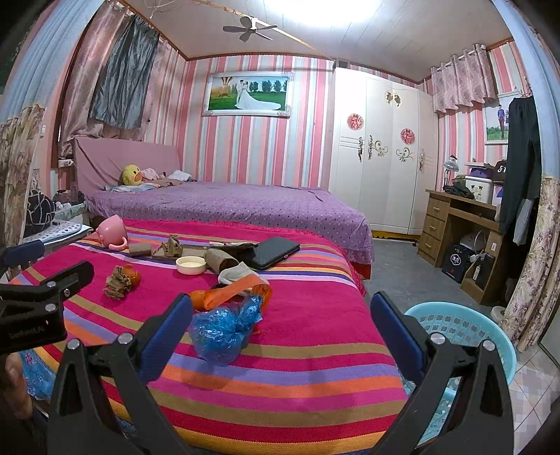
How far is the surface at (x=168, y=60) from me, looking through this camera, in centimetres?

204.5 cm

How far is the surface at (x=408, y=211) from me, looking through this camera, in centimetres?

249.1 cm

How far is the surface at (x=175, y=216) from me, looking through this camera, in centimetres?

118.1 cm

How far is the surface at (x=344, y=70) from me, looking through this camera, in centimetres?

210.4 cm

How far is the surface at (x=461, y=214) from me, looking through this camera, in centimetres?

140.6 cm

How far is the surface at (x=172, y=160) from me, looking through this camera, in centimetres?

278.5 cm

